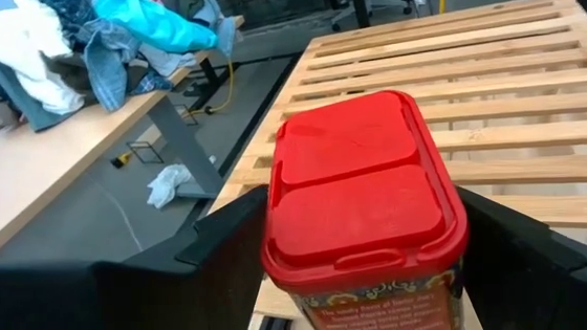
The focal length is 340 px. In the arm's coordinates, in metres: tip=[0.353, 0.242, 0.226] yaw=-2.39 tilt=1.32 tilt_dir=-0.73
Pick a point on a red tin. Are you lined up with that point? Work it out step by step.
Red tin: pixel (363, 179)
Where the gripper would land, going straight down: (349, 204)
Gap right in the picture ≈ 0.008 m
Gap up in the picture ≈ -0.010 m (measured parallel to the ground, though from here the point appears above the landing spot)
Picture right, in the arm's axes = (cos(yaw), sin(yaw)) = (cos(-2.39), sin(-2.39)) = (-0.731, -0.683)
Picture up, in the arm's axes = (-sin(yaw), cos(yaw)) = (0.683, -0.731)
Move = gap right · picture right + gap up · picture up = 0.008 · (-0.731, -0.683) + (-0.010) · (0.683, -0.731) = (-0.013, 0.002) m
Goal = tip + move = (0.353, 0.242) + (-0.013, 0.002) = (0.340, 0.244) m
Length of the move = √((-0.013)² + 0.002²) = 0.013 m
Lined up (within 0.02 m)? 0.013 < 0.02, so yes
